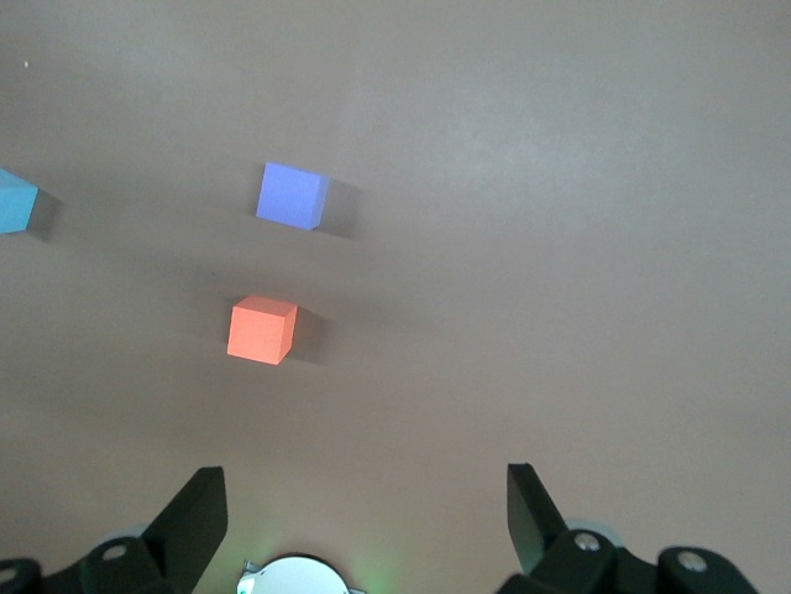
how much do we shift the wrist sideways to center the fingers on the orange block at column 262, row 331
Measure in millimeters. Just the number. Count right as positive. -142
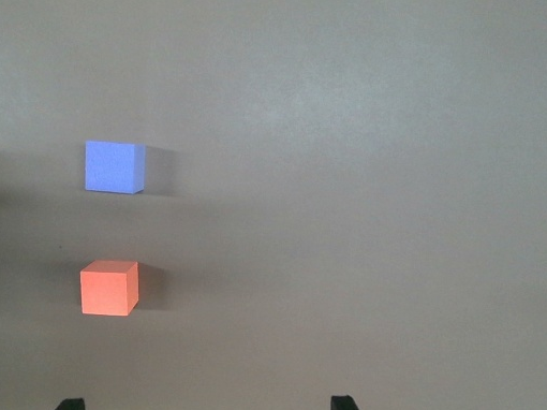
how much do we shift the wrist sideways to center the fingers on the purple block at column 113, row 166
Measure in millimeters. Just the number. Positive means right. -136
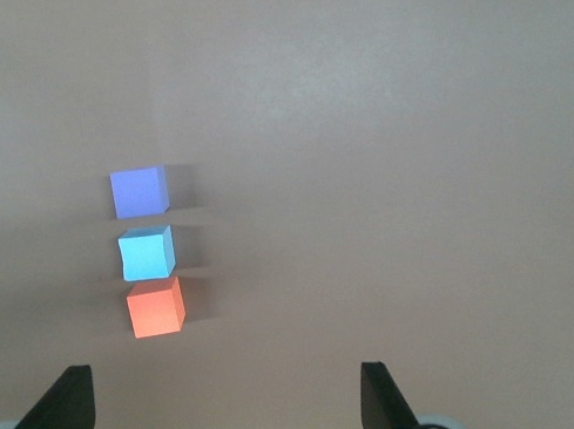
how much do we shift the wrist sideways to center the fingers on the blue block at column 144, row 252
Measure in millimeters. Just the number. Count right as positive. -132
